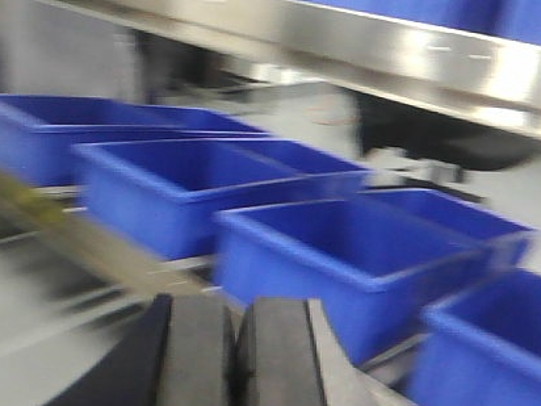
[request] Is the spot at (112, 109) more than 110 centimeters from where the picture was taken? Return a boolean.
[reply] True
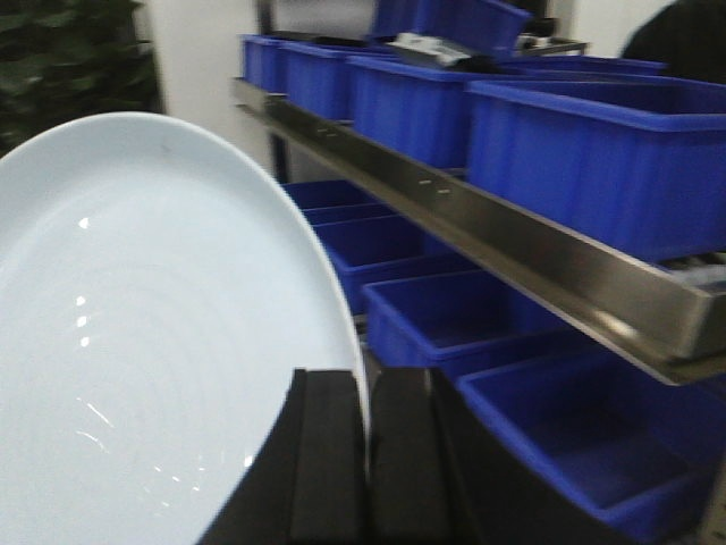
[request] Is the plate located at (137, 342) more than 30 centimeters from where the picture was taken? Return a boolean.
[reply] False
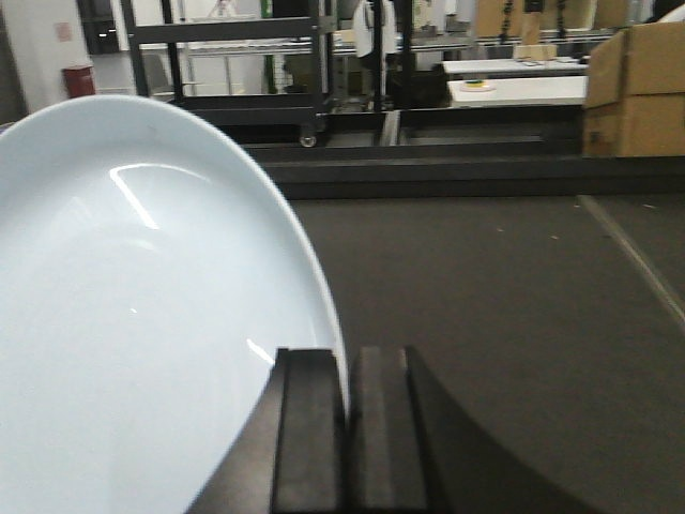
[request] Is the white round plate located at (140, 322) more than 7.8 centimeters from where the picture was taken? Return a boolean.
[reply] True
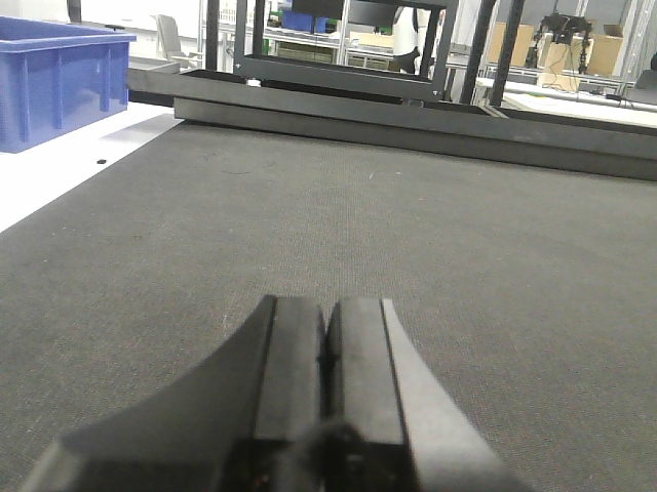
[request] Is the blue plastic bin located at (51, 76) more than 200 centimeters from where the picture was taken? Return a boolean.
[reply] False
